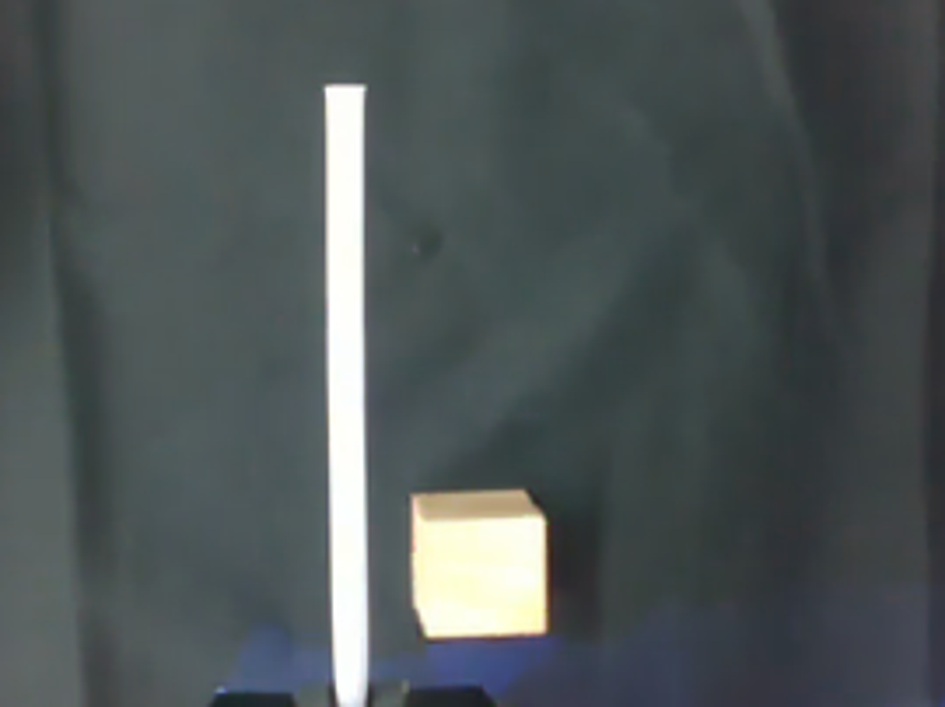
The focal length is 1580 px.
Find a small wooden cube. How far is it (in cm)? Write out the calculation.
Position in the image: (481, 530)
Opposite edges: (476, 495), (482, 635)
Size in the image = sqrt((482 - 476)^2 + (635 - 495)^2) = 140 px
True size ≈ 3.5 cm
Depth = focal length * true size / size in the image = 1580 * 3.5 / 140 = 39.5 cm
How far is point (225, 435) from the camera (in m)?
0.41
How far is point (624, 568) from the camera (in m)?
0.42
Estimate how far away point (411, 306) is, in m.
0.41
